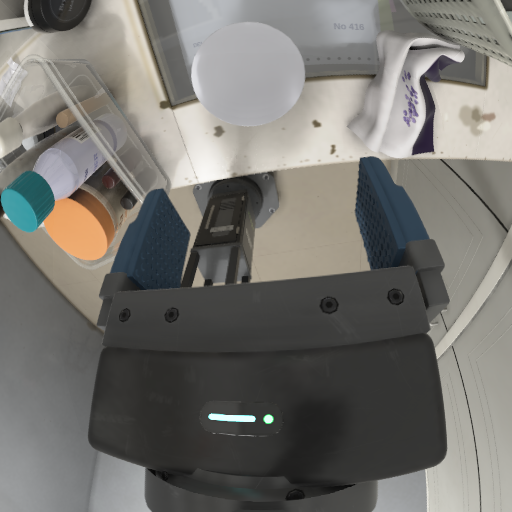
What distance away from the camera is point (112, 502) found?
1.42m

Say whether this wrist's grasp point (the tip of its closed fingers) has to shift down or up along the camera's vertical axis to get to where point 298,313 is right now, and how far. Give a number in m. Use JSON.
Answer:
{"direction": "down", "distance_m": 0.043}

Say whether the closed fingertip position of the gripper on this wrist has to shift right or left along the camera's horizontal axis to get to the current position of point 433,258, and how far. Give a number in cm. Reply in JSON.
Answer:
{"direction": "right", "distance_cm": 5.1}

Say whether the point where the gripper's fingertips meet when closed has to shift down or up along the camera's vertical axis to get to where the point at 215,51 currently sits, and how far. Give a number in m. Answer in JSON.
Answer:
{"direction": "up", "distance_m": 0.102}

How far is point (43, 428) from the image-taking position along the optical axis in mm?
1339

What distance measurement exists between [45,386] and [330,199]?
263.3 cm

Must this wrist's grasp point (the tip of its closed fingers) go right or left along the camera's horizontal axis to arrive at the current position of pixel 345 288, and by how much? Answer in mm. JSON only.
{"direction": "right", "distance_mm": 19}

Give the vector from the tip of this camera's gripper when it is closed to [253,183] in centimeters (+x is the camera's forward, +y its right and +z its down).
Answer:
(93.0, -1.4, -27.5)

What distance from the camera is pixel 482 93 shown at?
7.05 inches

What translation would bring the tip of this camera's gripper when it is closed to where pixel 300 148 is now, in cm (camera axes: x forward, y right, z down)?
(14.2, 4.6, -9.1)

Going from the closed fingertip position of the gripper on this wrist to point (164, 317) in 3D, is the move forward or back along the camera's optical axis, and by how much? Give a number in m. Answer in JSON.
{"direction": "back", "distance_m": 0.058}

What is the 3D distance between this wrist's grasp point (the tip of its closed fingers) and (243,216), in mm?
769

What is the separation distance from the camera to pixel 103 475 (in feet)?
5.38

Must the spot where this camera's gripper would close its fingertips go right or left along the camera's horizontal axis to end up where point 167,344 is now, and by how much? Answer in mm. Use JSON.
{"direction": "left", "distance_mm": 28}

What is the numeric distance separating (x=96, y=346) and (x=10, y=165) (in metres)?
2.82

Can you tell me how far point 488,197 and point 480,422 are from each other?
559 millimetres

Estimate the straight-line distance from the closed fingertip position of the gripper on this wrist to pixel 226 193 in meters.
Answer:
0.94

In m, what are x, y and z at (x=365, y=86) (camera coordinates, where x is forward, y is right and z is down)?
(0.211, 0.113, -0.175)

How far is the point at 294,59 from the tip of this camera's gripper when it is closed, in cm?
9.9

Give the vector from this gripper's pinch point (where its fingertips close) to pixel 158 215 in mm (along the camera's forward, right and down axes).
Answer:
(-12, -50, 10)
